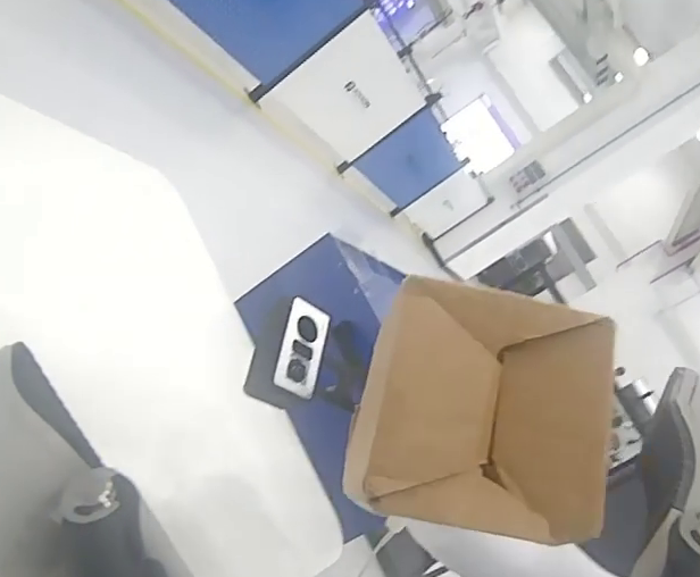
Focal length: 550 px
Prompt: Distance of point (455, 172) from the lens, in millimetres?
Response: I'd estimate 5565 millimetres.

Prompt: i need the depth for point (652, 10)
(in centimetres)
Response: Estimated at 583.3 centimetres.

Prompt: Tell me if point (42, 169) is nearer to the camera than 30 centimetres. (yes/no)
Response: No.

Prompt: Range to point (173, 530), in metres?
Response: That's 0.448 metres.

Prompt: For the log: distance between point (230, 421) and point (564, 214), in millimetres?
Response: Looks like 6024 millimetres.

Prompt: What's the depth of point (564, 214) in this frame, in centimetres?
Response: 598.8 centimetres.

